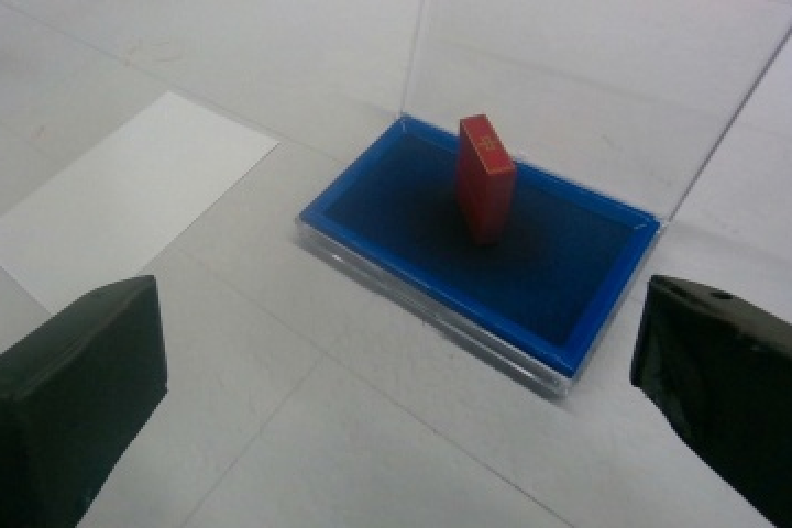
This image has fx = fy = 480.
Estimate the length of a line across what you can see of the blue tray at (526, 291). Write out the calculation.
True span ≈ 13.1 cm
Opposite edges: (352, 164), (610, 310)
Apparent span = √((610 - 352)² + (310 - 164)²) = 296 px
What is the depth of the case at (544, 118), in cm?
22.6
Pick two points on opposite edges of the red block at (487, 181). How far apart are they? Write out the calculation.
True span ≈ 4.9 cm
Opposite edges: (487, 119), (487, 243)
Apparent span = 243 - 119 = 124 px
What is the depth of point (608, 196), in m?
0.204
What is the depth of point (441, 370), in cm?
19.0
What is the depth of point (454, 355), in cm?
19.3
